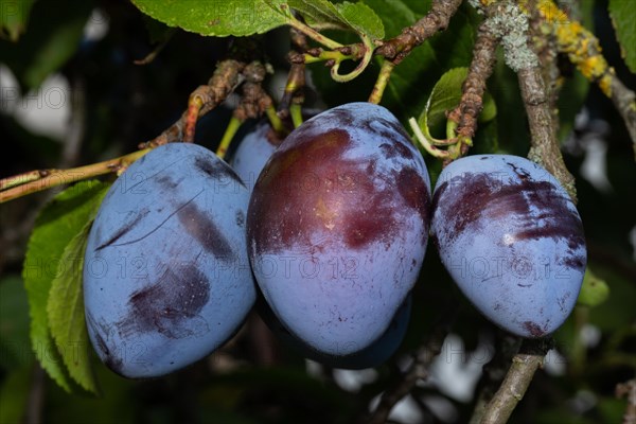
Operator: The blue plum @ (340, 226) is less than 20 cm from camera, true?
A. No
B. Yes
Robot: A
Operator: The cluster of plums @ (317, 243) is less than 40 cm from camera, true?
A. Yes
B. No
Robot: A
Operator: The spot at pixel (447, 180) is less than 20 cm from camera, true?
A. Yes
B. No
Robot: B
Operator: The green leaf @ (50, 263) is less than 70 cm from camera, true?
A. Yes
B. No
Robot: A
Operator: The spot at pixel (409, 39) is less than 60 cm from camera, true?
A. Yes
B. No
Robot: A
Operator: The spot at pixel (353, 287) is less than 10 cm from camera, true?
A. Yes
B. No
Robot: B
